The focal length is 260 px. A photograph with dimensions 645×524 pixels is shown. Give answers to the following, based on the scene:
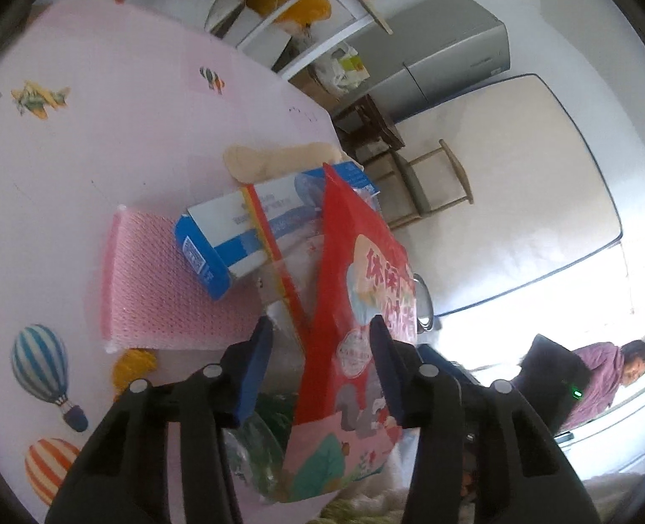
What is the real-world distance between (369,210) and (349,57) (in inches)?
75.22

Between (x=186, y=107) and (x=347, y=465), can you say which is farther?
(x=186, y=107)

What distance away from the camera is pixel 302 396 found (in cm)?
9.3

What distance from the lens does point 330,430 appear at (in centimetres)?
9.5

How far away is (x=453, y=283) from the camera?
156.0 centimetres

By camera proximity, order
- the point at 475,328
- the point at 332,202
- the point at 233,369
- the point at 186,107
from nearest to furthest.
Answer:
the point at 233,369, the point at 332,202, the point at 186,107, the point at 475,328

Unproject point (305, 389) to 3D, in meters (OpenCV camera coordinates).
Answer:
(-0.007, 0.051, 0.095)

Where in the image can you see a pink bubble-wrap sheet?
(162, 290)

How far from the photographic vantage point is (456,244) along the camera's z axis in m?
1.547

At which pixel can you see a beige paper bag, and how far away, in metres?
[275,160], 0.257 metres

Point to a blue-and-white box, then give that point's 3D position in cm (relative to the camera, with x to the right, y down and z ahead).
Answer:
(246, 231), at (-3.8, -1.5, 12.5)

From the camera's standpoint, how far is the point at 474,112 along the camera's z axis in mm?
1421

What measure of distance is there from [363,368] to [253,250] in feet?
0.262

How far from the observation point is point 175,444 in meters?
0.106

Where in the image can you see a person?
(617,379)

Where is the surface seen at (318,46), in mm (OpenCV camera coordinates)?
(-10, -588, 527)

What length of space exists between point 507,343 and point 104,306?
87.10 inches

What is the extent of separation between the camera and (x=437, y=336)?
2.014 m

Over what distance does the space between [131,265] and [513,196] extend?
6.163ft

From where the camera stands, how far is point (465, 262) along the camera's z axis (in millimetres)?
1521

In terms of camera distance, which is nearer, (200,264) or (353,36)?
(200,264)
